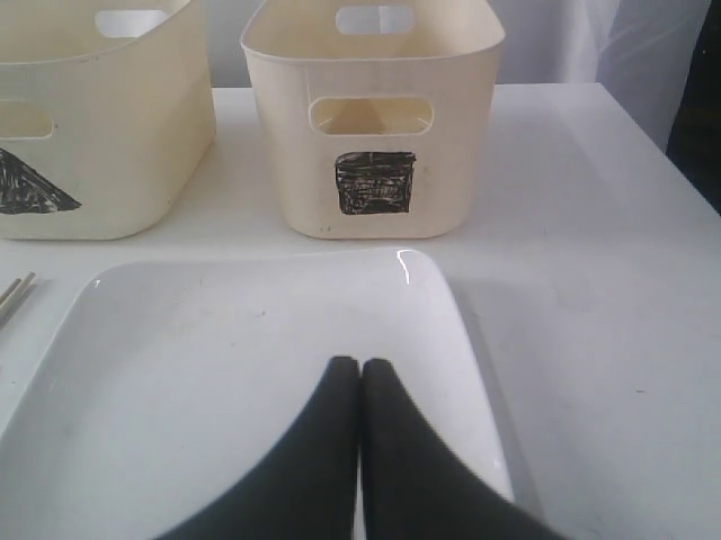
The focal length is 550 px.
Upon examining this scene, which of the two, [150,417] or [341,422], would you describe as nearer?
[341,422]

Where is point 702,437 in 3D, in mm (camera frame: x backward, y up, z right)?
(-293, -100, 180)

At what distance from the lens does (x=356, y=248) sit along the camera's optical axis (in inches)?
17.49

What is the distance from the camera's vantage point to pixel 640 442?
292 mm

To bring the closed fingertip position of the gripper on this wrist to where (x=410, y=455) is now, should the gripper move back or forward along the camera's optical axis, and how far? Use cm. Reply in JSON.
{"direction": "back", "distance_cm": 4.1}

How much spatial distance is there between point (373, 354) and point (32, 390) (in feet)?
0.657

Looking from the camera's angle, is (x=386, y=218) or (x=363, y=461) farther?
(x=386, y=218)

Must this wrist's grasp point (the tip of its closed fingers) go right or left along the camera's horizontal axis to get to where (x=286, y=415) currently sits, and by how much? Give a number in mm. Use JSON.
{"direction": "left", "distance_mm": 40}

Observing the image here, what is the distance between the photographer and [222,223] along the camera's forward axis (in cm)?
48.0

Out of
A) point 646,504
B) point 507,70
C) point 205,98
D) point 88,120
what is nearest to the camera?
point 646,504

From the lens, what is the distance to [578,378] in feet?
1.073

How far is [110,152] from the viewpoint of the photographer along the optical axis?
410 mm

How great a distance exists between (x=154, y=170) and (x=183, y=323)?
0.481 ft

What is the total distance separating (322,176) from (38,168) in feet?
0.672

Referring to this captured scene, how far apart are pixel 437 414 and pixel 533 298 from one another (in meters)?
0.122

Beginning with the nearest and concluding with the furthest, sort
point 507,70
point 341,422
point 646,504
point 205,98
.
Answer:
point 341,422, point 646,504, point 205,98, point 507,70

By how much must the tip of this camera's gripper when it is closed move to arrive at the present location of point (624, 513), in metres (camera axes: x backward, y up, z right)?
(-0.142, -0.094, 0.125)

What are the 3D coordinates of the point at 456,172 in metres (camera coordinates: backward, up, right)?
(-0.395, 0.052, 0.070)

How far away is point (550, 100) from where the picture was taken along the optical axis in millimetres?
669

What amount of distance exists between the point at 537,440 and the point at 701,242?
0.239 meters

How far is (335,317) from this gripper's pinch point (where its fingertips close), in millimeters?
255

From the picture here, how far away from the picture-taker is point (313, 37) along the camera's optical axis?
0.538m

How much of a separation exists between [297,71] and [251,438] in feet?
0.698

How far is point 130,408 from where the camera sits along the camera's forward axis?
321mm

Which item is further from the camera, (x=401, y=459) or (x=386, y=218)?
(x=386, y=218)

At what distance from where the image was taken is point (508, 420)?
0.306 meters

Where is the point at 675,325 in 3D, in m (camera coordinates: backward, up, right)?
(-0.358, -0.051, 0.202)
